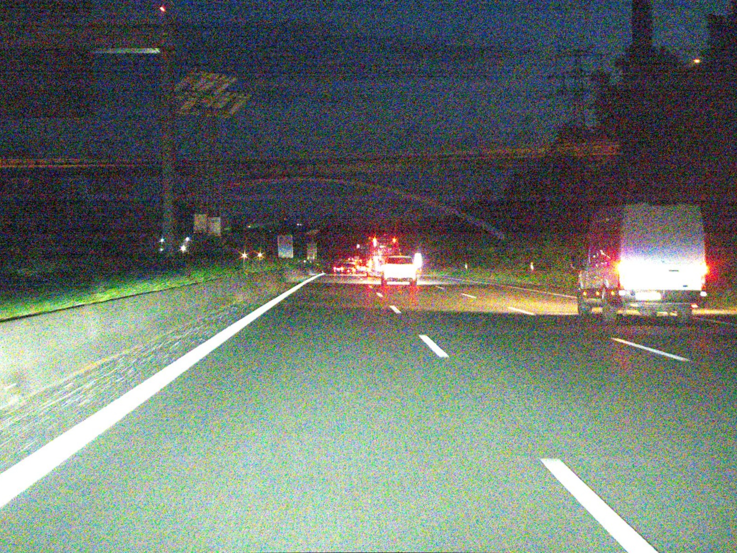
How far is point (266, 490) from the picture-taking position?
10011mm

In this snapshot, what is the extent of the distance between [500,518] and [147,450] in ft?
12.2

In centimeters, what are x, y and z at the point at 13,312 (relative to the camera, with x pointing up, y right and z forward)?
(-38, -379, 1681)

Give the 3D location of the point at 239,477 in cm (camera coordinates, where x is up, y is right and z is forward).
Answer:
(-134, -86, 1062)

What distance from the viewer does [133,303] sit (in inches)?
960

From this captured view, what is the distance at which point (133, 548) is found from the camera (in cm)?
810

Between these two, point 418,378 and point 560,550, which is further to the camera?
point 418,378

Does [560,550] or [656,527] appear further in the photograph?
[656,527]

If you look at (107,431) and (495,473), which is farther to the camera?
(107,431)

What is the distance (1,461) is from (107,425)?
8.08 feet

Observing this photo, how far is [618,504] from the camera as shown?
9.61 meters

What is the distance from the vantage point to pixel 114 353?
21.4 metres

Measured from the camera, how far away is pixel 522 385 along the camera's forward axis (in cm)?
1815

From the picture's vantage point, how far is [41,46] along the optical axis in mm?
41813

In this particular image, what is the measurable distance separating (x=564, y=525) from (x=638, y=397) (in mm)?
8052

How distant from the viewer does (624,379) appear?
19.1 metres

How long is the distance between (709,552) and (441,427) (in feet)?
18.7

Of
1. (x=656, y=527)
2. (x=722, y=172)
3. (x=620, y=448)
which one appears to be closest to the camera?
(x=656, y=527)

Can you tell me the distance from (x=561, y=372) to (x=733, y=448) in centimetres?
760

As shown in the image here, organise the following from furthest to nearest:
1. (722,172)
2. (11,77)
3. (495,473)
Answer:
(722,172)
(11,77)
(495,473)

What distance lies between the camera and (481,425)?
553 inches

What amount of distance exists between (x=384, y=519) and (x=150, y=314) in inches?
695

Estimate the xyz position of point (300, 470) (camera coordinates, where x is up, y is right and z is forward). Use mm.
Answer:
(-1348, -479, 11045)
